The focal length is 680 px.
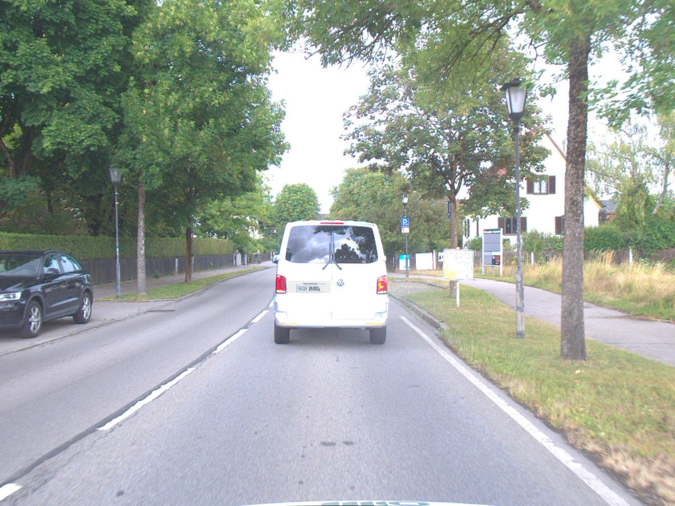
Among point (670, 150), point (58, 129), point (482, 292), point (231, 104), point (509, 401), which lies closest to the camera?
point (509, 401)

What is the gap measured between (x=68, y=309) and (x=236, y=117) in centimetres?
1047

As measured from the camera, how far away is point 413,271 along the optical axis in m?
39.7

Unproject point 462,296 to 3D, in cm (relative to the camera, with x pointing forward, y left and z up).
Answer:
(2018, -371, -123)

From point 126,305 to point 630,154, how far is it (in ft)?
100

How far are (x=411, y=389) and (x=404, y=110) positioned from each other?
1471cm

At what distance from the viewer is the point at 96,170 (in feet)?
77.6

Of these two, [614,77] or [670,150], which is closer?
[614,77]

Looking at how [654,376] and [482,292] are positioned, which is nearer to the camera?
[654,376]

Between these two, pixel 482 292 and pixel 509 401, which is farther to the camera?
pixel 482 292

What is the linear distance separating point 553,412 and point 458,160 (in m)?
13.9

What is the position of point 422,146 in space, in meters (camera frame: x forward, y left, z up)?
(17.54, -2.21, 2.62)

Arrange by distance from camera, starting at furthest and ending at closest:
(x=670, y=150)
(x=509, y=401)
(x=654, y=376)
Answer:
(x=670, y=150), (x=654, y=376), (x=509, y=401)

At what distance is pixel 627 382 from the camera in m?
7.50

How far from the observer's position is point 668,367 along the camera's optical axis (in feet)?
28.3

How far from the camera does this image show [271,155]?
2280cm

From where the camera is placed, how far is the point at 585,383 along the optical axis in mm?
7499

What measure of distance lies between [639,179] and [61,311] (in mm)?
35428

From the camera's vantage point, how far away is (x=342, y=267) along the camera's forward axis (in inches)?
405

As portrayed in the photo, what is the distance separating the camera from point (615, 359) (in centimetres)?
909

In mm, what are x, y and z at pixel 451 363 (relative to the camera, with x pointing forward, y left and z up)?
(9350, -1557, -1441)

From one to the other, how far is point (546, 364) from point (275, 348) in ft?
14.0

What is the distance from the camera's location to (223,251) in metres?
57.7
